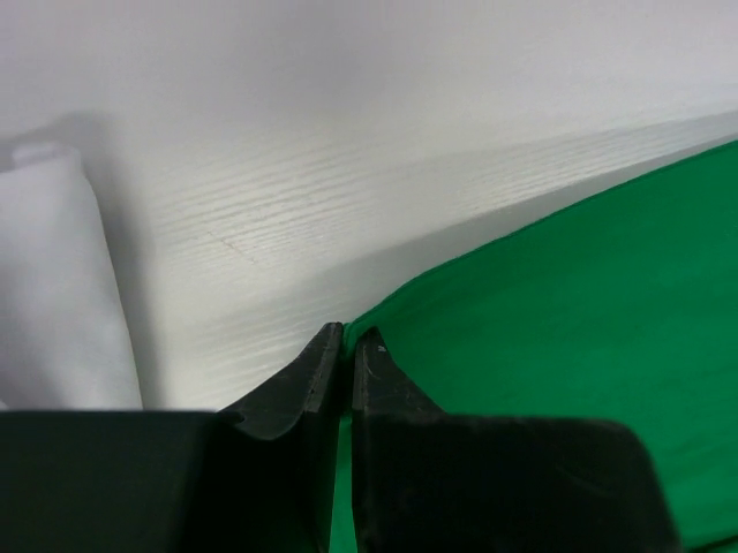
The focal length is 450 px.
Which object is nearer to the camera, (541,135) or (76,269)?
(76,269)

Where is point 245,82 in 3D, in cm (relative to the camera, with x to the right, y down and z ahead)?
(-5.2, -8.8, 19.6)

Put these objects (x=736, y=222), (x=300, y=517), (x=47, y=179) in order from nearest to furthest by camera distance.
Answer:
(x=300, y=517) < (x=47, y=179) < (x=736, y=222)

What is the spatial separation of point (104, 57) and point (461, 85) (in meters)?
0.157

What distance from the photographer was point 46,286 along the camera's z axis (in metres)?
0.165

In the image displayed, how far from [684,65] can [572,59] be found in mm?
51

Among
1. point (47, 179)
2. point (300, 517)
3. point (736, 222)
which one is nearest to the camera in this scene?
point (300, 517)

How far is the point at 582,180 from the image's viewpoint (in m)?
0.205

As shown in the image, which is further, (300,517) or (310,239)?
(310,239)

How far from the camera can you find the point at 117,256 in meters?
0.202

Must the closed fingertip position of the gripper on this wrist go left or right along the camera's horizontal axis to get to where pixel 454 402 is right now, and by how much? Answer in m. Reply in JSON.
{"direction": "right", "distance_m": 0.047}

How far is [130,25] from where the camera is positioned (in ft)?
0.630

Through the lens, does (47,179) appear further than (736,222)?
No

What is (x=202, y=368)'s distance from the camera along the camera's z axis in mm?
208

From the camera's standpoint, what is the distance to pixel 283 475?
0.164 feet

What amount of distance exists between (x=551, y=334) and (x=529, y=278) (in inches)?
1.09

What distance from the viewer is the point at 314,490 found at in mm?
65

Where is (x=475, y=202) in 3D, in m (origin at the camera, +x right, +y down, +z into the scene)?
(0.050, -0.037, 0.204)

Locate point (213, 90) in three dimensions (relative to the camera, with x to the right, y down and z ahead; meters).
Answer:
(-0.066, -0.085, 0.196)

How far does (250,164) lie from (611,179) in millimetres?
164

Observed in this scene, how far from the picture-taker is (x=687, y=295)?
200mm

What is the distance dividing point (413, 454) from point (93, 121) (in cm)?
22.1

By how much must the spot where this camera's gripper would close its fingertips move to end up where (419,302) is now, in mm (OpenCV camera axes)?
(30, -9, 54)

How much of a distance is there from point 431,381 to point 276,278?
0.085m

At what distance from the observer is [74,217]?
6.57 inches

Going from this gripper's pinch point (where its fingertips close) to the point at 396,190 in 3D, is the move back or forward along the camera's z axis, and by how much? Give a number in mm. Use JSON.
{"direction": "forward", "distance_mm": 53}

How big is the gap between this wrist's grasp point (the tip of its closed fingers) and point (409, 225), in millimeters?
75
